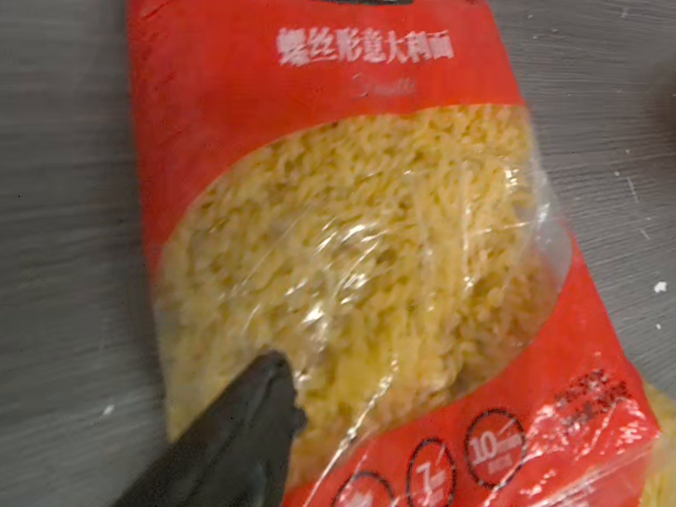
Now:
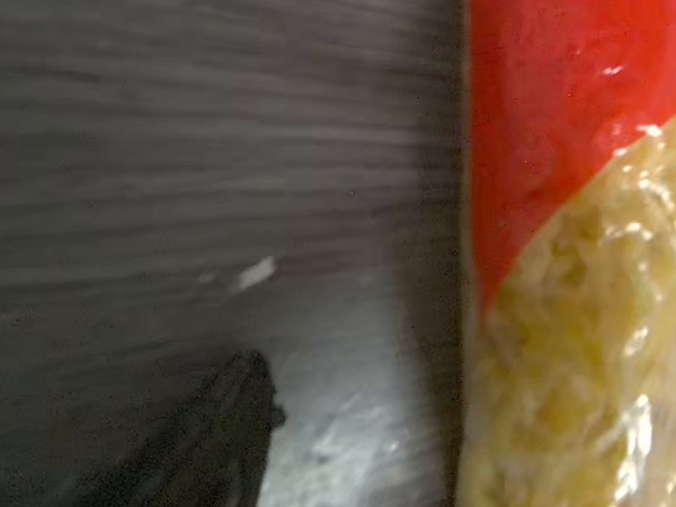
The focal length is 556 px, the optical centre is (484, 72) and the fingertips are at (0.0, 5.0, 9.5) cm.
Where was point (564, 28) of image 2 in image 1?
[170, 120]
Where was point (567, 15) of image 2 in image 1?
[170, 111]
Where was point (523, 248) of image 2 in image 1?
[160, 258]
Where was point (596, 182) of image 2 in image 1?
[195, 208]
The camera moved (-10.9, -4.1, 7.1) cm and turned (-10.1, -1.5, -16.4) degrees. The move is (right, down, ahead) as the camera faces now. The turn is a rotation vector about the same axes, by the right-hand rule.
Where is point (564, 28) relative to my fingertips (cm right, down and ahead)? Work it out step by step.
Same point in image 1: (170, 120)
Lens distortion: small
Without the rotation = (170, 120) rotated by (10.1, 1.5, 16.4) degrees = (198, -66)
Shift in x = 198 - 564 = -366 px
Pixels from centre = 198 - 484 = -286 px
Depth = (focal length * move right - pixels from centre * move ahead) / shift = (556 * (-10.9) - (-286) * 7.1) / (-366) = (-6060.4 - (-2030.6)) / (-366) = -4029.8 / (-366) = 11.0 cm
Right of the camera = (x - centre x) * depth / focal length = (564 - 484) * 11.0 / 556 = 1.6 cm
Down from the camera = (y - centre y) * depth / focal length = (28 - 72) * 11.0 / 556 = -0.9 cm
From the fingertips = (right, down, depth) - fingertips = (1.6, -0.9, 11.0) - (0.0, 5.0, 9.5) = (1.6, -5.9, 1.5) cm
Between the fingers? no
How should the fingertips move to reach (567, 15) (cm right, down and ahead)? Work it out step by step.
Same point in image 1: (170, 111)
Lens distortion: small
Without the rotation = (170, 111) rotated by (10.1, 1.5, 16.4) degrees = (199, -75)
Shift in x = 199 - 567 = -368 px
Pixels from centre = 199 - 484 = -285 px
Depth = (focal length * move right - pixels from centre * move ahead) / shift = (556 * (-10.9) - (-285) * 7.1) / (-368) = (-6060.4 - (-2023.5)) / (-368) = -4036.9 / (-368) = 11.0 cm
Right of the camera = (x - centre x) * depth / focal length = (567 - 484) * 11.0 / 556 = 1.6 cm
Down from the camera = (y - centre y) * depth / focal length = (15 - 72) * 11.0 / 556 = -1.1 cm
From the fingertips = (right, down, depth) - fingertips = (1.6, -1.1, 11.0) - (0.0, 5.0, 9.5) = (1.6, -6.1, 1.5) cm
Between the fingers? no
